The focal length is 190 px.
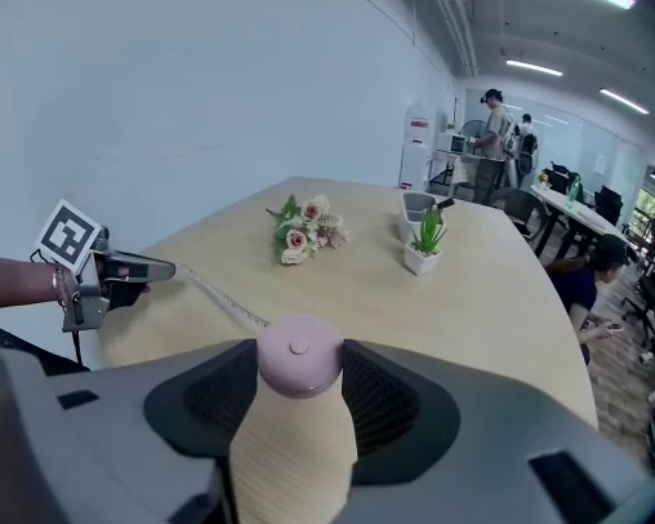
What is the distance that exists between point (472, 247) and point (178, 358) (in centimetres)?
58.5

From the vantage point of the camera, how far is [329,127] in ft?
3.60

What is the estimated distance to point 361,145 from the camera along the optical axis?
4.742 ft

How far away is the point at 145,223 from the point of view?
1.764ft

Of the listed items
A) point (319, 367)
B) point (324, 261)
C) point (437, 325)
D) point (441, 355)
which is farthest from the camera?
point (324, 261)

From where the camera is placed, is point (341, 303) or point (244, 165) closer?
point (341, 303)

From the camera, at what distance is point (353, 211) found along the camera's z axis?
60.4 cm

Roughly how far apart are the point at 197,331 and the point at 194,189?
659 millimetres

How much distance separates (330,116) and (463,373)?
1.40 meters

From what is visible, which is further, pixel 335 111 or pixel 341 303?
pixel 335 111

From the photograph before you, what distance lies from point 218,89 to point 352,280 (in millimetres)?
886

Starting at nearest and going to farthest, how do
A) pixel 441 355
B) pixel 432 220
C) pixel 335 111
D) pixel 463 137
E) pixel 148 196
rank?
pixel 441 355 < pixel 432 220 < pixel 148 196 < pixel 335 111 < pixel 463 137

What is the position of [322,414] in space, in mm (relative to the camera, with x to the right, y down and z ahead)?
(0, 167, 185)

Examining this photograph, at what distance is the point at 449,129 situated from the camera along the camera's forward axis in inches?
92.72

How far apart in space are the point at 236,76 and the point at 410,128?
2.17 meters

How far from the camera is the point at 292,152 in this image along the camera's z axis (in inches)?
37.70

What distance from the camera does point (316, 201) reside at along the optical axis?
391mm

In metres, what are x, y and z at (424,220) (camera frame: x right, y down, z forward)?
(0.178, -0.073, 0.337)

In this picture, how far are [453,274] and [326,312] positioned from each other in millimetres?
270

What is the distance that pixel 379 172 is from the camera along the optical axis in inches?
73.72

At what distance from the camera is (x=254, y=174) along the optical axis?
2.750 ft

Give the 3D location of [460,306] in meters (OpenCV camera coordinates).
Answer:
(0.228, 0.078, 0.305)

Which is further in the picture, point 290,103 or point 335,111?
point 335,111
